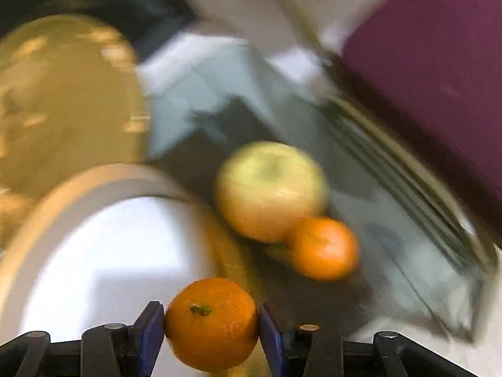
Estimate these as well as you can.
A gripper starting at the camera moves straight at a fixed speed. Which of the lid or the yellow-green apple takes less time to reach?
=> the yellow-green apple
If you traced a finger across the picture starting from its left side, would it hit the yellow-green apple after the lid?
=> yes
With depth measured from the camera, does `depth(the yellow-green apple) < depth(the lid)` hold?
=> yes
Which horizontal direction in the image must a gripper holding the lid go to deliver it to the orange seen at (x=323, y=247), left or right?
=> right
